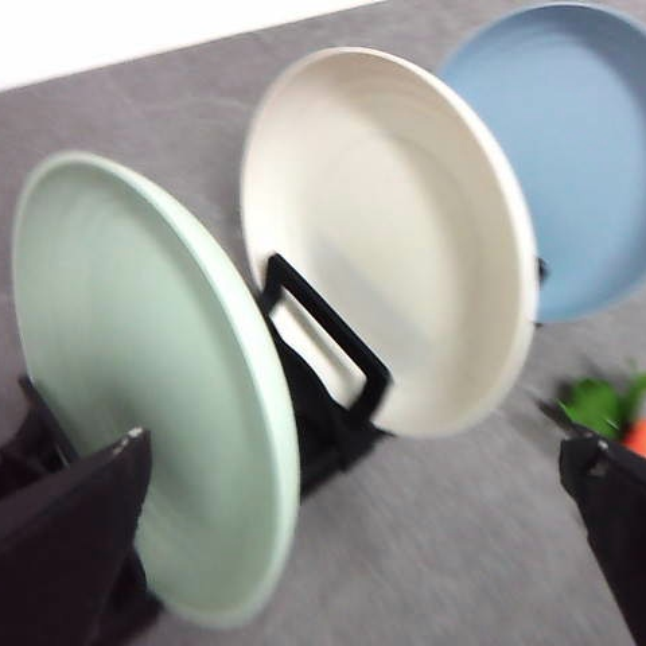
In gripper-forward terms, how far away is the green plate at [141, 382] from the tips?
13.0cm
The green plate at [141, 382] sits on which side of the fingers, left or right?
left
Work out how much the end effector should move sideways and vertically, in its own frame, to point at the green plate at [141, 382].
9.7cm left and 4.8cm down
